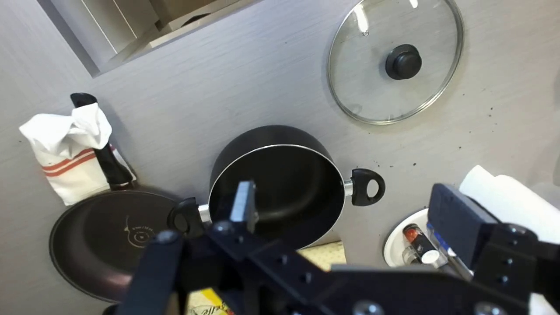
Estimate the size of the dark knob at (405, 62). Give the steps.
Physical size ≈ 5.9 cm
Edges: (386, 62), (421, 62)
Size in the image = 421 - 386 = 35 px
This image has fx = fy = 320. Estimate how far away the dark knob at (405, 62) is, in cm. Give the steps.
Depth = focal length × physical size / size in the image = 320 × 5.9 / 35 = 53.9 cm
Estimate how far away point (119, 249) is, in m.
0.689
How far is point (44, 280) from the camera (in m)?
0.728
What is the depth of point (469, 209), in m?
0.130
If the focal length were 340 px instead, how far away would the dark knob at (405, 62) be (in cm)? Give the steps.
Depth = focal length × physical size / size in the image = 340 × 5.9 / 35 = 57.3 cm
